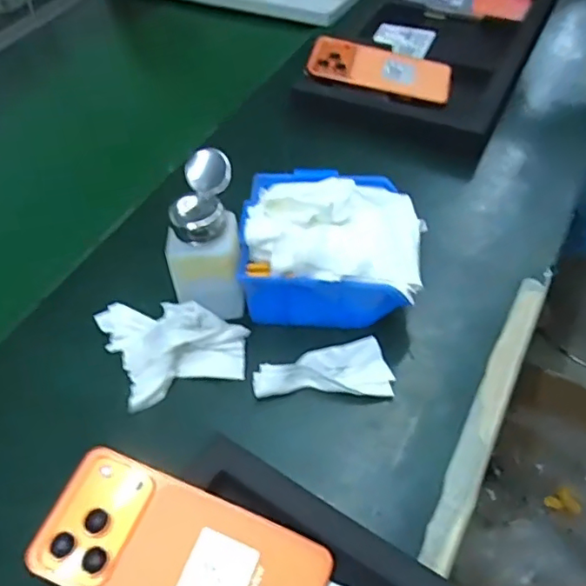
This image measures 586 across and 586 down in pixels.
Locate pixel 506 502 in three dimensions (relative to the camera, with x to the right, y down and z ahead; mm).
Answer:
(311, 305, 833)

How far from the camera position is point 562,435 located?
29.70 inches

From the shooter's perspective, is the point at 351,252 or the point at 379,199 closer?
the point at 351,252

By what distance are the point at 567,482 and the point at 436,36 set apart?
62.8cm

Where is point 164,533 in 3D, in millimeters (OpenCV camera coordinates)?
(-76, 143, 340)

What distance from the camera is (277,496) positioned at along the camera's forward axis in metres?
0.36

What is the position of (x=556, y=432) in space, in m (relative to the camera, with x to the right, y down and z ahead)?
(0.349, 0.185, 0.759)

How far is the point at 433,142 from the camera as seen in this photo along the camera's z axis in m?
0.60

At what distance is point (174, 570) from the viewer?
331 mm

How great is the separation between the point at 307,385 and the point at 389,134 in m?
0.33

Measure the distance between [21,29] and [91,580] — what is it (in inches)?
32.85

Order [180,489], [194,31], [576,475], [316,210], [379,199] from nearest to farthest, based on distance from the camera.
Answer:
[180,489]
[316,210]
[379,199]
[576,475]
[194,31]

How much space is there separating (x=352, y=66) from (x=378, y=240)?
29.8 centimetres

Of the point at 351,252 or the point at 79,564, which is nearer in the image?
the point at 79,564

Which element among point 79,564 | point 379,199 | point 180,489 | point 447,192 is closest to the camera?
point 79,564

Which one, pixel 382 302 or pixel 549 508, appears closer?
pixel 382 302

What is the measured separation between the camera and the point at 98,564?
32.3cm

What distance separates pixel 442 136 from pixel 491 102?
64 millimetres

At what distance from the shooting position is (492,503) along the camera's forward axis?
83.1 centimetres

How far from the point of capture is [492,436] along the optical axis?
1.332ft

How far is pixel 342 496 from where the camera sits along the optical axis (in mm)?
398

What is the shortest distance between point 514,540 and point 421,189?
20.51 inches

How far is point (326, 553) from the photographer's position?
1.124ft
